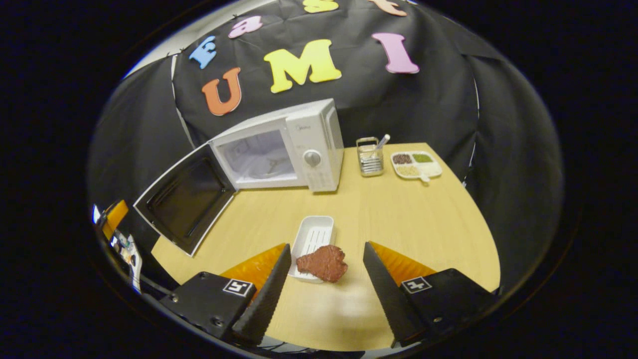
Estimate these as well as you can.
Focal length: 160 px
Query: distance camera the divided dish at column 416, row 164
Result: ~46.3 cm.
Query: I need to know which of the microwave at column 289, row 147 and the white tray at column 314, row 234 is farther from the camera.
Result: The microwave.
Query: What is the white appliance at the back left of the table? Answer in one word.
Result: Microwave
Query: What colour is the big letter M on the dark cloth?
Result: Yellow
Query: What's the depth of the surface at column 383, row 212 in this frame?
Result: ~35.9 cm.
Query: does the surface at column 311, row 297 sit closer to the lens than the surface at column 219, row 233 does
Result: Yep.
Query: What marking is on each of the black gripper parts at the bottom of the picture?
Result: Each has a small square black-and-white marker on it.
